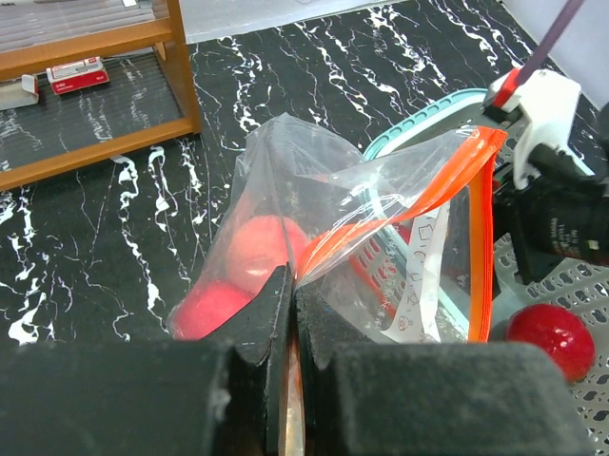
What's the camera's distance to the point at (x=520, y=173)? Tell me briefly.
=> Maybe 254 millimeters.
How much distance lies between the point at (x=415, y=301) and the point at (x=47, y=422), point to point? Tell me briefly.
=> Best guess: 189 millimeters.
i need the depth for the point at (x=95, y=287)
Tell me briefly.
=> 392 millimeters or so.
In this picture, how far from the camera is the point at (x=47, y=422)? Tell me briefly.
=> It's about 30 millimeters away.
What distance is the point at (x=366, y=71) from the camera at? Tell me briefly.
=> Its depth is about 570 millimeters.
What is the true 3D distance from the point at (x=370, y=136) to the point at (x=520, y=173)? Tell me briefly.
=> ~284 millimeters
